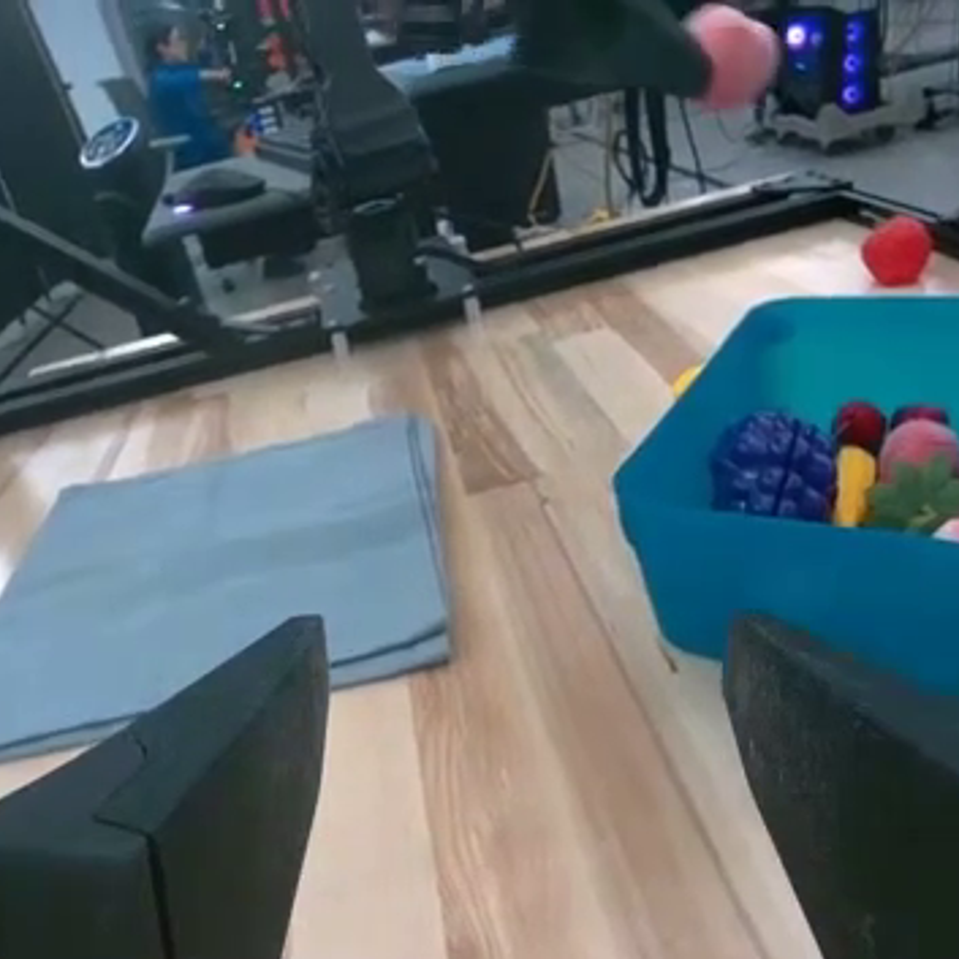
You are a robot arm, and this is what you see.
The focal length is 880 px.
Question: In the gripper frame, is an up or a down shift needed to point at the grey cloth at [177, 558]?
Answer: Down

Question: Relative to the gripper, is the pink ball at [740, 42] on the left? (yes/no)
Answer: No

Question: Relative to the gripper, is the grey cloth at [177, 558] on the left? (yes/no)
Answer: Yes

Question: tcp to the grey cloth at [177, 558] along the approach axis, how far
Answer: 12.4 inches

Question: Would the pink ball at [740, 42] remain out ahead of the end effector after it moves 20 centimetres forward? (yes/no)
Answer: Yes

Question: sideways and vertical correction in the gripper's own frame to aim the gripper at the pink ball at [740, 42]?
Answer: 3.6 inches to the right / 3.8 inches up

